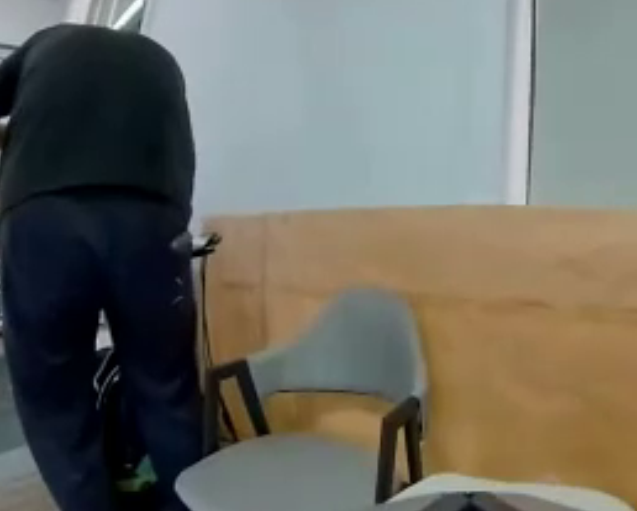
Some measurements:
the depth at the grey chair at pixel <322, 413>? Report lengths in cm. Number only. 110.7
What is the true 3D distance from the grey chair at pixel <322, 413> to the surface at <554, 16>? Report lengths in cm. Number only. 137.2
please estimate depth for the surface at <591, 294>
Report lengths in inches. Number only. 23.9
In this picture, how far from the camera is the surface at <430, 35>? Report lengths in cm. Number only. 93.6
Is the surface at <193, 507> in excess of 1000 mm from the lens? no
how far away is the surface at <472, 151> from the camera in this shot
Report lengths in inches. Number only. 33.4
